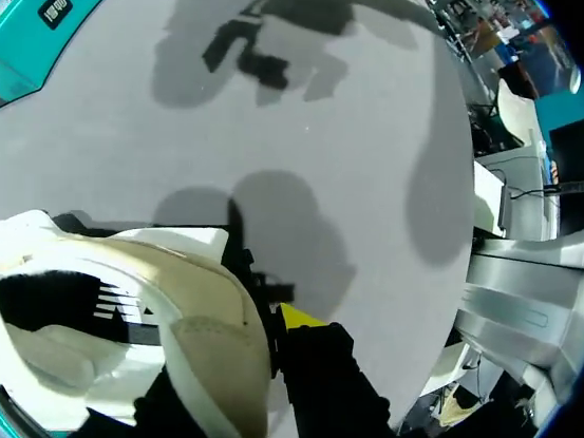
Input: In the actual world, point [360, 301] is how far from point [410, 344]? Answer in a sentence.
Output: It's about 11.0 centimetres.
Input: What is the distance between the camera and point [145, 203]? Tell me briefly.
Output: About 15.4 centimetres from the camera.
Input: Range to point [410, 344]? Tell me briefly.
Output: 21.2 centimetres from the camera.
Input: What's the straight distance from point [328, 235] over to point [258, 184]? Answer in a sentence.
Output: That's roughly 7.2 centimetres.
